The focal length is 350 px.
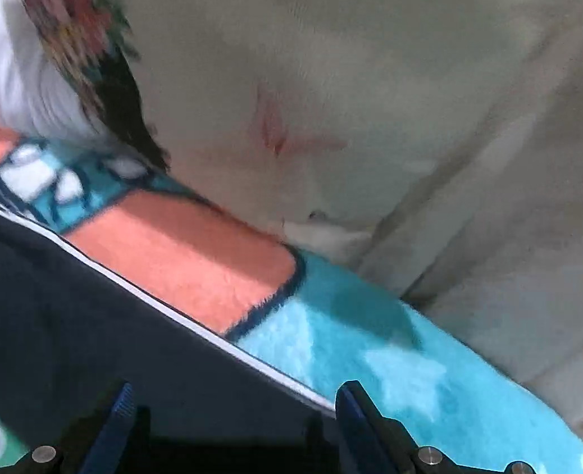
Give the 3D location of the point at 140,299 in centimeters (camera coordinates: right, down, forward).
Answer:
(-7.3, 2.9, 15.5)

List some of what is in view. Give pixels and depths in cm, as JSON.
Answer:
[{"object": "pants", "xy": [61, 327], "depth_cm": 12.9}, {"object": "blanket", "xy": [437, 383], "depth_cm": 16.9}]

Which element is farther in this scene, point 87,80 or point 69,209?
point 69,209

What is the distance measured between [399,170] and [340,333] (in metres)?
0.092

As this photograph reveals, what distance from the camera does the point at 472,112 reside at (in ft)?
0.310

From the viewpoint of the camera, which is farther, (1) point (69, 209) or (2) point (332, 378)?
(1) point (69, 209)

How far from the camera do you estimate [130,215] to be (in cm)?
20.1

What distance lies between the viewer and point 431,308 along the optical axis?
216mm

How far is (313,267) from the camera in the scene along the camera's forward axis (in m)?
0.202

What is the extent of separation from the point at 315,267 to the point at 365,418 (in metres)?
0.123

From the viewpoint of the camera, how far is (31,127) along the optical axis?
0.214 meters

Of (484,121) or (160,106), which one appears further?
(160,106)

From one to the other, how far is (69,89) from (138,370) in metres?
0.207

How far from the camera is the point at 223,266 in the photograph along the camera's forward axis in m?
0.188

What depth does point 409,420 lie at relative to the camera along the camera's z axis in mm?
150

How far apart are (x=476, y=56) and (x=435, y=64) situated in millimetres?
13

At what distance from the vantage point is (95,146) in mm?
225

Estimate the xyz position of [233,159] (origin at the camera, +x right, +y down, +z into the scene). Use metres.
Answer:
(-0.025, -0.035, 0.150)
